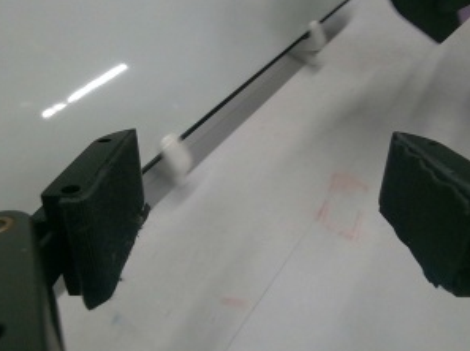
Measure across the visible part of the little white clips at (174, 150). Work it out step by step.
Physical size ≈ 2.4 cm
Edge pixels: (168, 135), (185, 176)
Size in pixels = √((185 - 168)² + (176 - 135)²) = 44 px
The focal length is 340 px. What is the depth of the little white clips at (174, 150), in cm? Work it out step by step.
Distance = focal length · physical size / size in pixels = 340 · 2.4 / 44 = 18.5 cm
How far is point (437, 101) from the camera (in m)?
0.304
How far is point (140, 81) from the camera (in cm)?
17.6
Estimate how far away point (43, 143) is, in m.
0.146
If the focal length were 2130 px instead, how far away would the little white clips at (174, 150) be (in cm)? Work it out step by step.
Distance = focal length · physical size / size in pixels = 2130 · 2.4 / 44 = 116.2 cm
